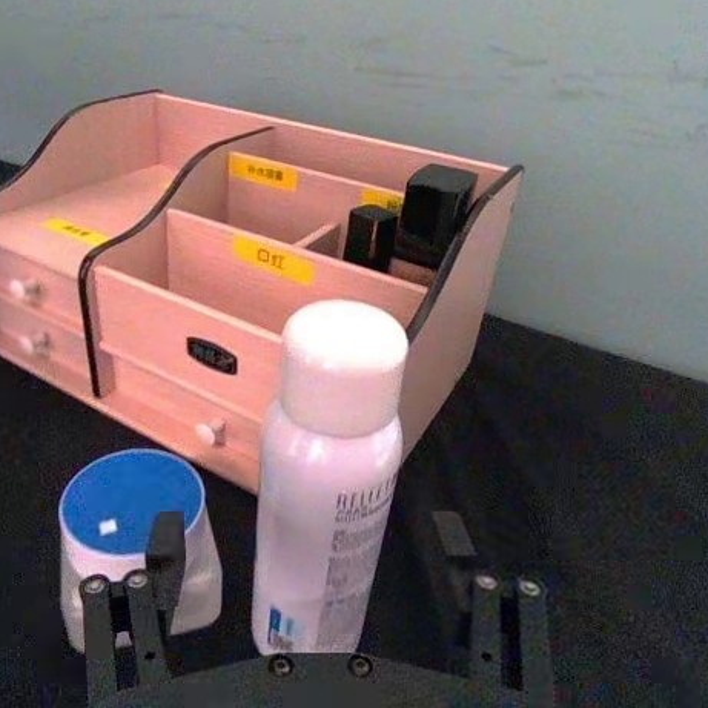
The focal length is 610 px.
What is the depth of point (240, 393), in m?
0.290
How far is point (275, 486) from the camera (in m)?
0.185
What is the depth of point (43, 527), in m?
0.283
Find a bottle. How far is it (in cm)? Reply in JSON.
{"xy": [330, 478], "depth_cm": 17.3}
